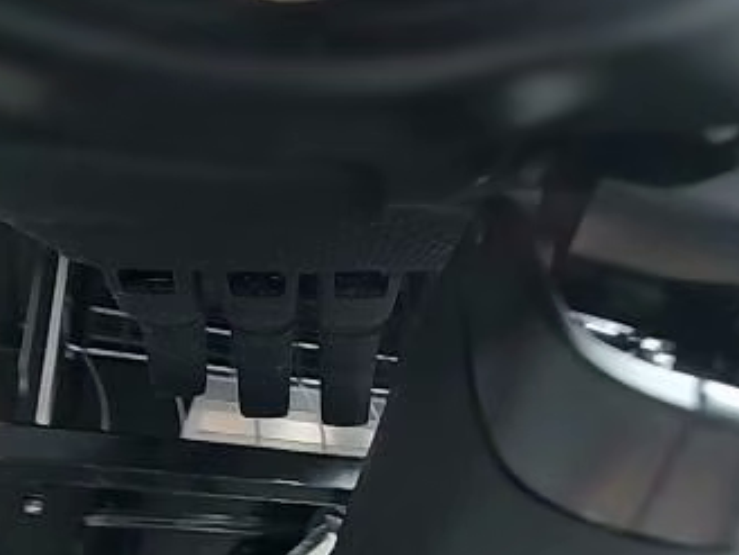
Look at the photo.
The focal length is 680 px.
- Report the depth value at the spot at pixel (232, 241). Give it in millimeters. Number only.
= 71
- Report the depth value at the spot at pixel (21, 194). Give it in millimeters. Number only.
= 60
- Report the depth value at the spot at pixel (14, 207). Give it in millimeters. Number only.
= 63
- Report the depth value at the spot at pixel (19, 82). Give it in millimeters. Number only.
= 50
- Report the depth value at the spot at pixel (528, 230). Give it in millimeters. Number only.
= 64
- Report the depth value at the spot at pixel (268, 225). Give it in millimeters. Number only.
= 68
